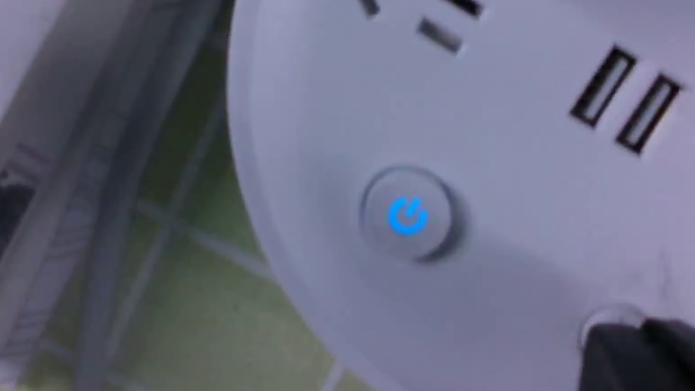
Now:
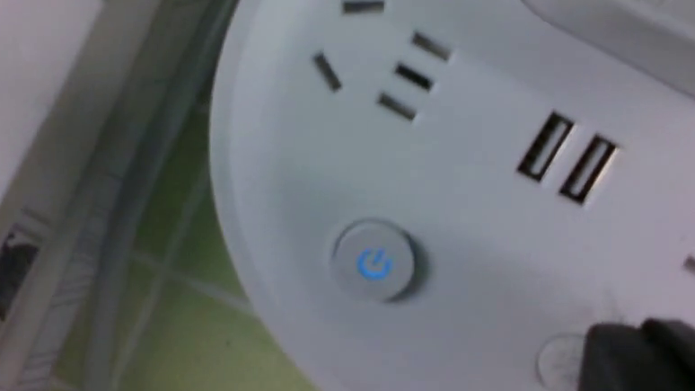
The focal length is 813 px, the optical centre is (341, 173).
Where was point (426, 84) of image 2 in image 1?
[474, 10]
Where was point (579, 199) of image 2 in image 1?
[636, 149]
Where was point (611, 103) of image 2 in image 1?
[678, 37]
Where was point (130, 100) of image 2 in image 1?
[139, 31]
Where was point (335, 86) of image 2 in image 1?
[372, 10]
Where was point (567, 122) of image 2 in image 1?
[628, 59]
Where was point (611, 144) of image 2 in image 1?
[675, 85]
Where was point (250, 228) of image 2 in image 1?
[270, 173]
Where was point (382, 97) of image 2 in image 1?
[423, 24]
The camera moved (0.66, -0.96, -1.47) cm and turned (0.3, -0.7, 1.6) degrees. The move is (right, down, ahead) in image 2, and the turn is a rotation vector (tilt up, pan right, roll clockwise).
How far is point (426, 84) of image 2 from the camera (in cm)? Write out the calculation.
Same point in image 1: (474, 10)
Lens distortion: small
With the camera's turn undone = (474, 10) rotated by (-0.3, 0.7, -1.6) degrees = (480, 10)
Disparity in y = 10 - 84 = -74 px
Pixels from centre = 10 - 173 = -163 px
Depth = (focal length × move down - pixels from centre × move ahead) / disparity = (813 × (-0.96) - (-163) × (-1.47)) / (-74) = (-780.48 - 239.61) / (-74) = -1020.09 / (-74) = 13.8 cm
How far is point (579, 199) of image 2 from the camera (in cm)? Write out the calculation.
Same point in image 1: (636, 149)
Lens distortion: small
With the camera's turn undone = (636, 149) rotated by (-0.3, 0.7, -1.6) degrees = (647, 145)
Disparity in x = 647 - 579 = 68 px
Pixels from centre = 647 - 341 = 306 px
Depth = (focal length × move right - pixels from centre × move ahead) / disparity = (813 × 0.66 - 306 × (-1.47)) / 68 = (536.58 - (-449.82)) / 68 = 986.4 / 68 = 14.5 cm
